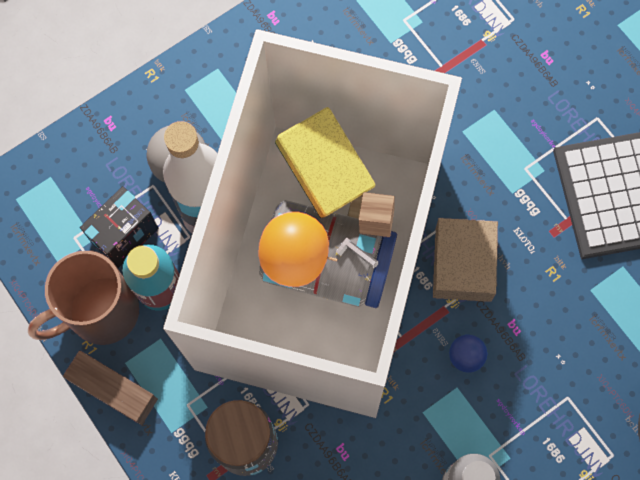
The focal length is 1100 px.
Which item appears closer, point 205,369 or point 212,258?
point 212,258

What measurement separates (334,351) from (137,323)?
0.216 meters

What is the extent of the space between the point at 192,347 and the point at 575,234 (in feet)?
1.482

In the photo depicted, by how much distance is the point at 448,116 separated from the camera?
1019 mm

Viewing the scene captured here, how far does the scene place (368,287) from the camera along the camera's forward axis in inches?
43.66

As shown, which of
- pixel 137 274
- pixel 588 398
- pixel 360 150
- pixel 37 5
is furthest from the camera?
pixel 37 5

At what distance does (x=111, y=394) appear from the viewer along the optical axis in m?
1.139

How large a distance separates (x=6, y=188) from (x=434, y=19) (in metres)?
0.531

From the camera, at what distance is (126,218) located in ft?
3.819

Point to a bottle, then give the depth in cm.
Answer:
[187,170], 104.8 cm

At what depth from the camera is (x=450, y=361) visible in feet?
3.861

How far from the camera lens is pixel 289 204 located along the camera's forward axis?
1.130 metres

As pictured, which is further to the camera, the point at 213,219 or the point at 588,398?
the point at 588,398

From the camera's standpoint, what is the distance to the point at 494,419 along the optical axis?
45.63 inches

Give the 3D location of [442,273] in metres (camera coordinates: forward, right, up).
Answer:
(1.163, 0.130, -0.035)

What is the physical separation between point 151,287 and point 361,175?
24.2 centimetres

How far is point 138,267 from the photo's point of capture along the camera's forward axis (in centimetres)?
109.5

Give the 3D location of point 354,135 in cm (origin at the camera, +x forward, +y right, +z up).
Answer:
(121.4, 3.8, 11.5)
